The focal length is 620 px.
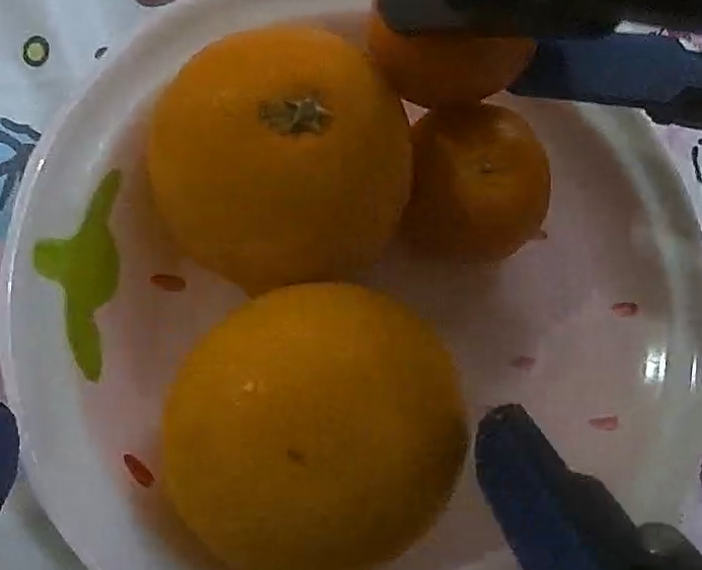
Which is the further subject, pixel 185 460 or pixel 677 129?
pixel 677 129

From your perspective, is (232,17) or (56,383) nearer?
(56,383)

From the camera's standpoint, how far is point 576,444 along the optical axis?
0.176 meters

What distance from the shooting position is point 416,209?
0.159 metres

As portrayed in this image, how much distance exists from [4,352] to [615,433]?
0.167 metres

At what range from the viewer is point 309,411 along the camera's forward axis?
0.110 meters

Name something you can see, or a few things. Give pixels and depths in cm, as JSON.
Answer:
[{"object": "white plate", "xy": [627, 300], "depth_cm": 18.7}, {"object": "small mandarin", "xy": [480, 188], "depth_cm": 15.5}]

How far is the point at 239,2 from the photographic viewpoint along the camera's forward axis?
0.153 metres

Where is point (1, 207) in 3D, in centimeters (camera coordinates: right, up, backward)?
(-8.7, 1.9, -13.8)

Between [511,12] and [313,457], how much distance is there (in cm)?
8.8

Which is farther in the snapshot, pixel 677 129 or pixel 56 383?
pixel 677 129

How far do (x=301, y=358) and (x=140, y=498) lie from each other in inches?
2.14

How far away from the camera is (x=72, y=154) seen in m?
0.133

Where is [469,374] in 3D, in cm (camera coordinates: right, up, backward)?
(3.4, -2.5, -17.6)

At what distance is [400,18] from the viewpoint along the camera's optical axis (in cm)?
12.4

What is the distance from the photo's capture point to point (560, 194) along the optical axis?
19.3cm

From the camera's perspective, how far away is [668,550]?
0.074m

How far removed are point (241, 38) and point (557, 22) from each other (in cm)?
6.8
